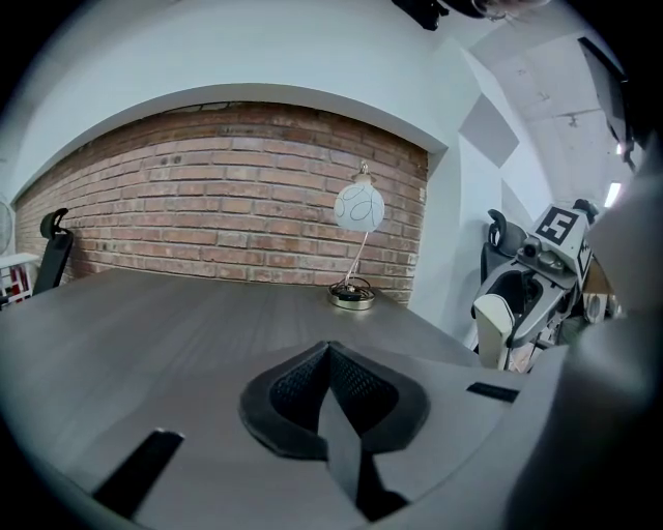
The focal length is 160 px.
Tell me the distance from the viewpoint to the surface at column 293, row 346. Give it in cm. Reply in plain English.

24.9 centimeters, roughly.

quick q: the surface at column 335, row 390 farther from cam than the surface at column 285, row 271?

nope

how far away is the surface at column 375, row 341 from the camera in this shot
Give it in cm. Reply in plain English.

It's 29.0 centimeters away.

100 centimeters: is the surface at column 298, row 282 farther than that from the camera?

nope

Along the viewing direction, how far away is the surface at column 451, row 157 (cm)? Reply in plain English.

Roughly 47.8 centimeters from the viewpoint.

